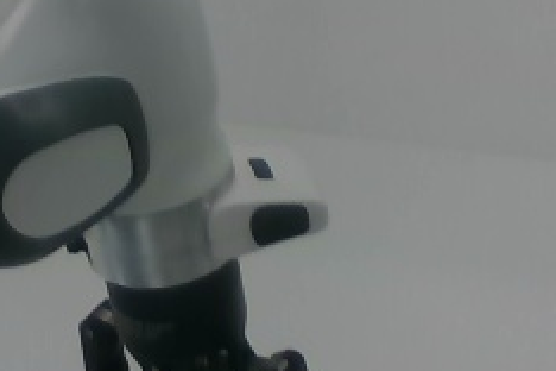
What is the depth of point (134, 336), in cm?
78.4
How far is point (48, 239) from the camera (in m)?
0.666
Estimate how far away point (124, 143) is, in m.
0.673
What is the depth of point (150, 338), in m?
0.777
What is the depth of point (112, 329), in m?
0.848
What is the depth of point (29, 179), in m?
0.650
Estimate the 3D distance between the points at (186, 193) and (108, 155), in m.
0.070
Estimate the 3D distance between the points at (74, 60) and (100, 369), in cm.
26.1
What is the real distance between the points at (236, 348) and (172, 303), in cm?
5.5
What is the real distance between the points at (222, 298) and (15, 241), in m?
0.156
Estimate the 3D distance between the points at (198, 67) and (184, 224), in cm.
8.2
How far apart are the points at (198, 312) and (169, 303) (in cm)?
1.7
